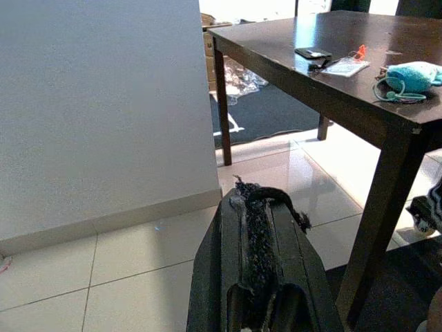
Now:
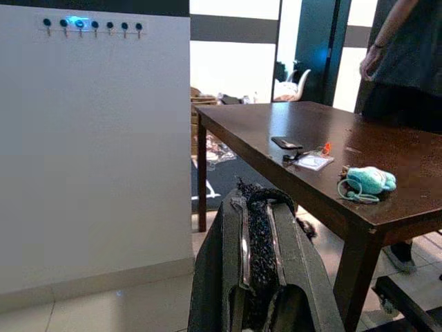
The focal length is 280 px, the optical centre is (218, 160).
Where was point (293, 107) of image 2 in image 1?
[320, 18]
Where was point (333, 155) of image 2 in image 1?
[369, 60]
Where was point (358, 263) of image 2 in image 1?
[396, 171]
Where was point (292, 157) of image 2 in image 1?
[319, 65]
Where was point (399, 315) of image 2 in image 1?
[434, 233]
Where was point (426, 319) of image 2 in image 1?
out of view
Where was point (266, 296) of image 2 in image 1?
on the gripper
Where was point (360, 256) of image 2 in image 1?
[399, 163]
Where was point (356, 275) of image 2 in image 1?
[394, 184]
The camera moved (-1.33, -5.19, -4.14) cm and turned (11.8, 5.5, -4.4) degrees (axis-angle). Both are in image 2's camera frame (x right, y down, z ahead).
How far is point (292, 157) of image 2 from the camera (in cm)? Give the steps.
In image 1: (319, 65)
Lens distortion: small
With the camera's turn undone = (319, 65) rotated by (-11.8, -5.5, 4.4) degrees = (290, 134)
Disparity in y = 134 − 157 = -23 px
Pixels from centre = 134 − 160 = -26 px
Depth = (focal length × move down − pixels from centre × move ahead) / disparity = (280 × (-5.19) − (-26) × (-4.14)) / (-23) = (-1453.2 − 107.64) / (-23) = -1560.84 / (-23) = 67.9 cm
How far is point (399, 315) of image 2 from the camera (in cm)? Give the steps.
In image 1: (434, 233)
Lens distortion: small
With the camera's turn undone = (434, 233) rotated by (-11.8, -5.5, 4.4) degrees = (401, 308)
Disparity in y = 308 − 315 = -7 px, too small to triangulate
Estimated depth ≈ 100.2 cm
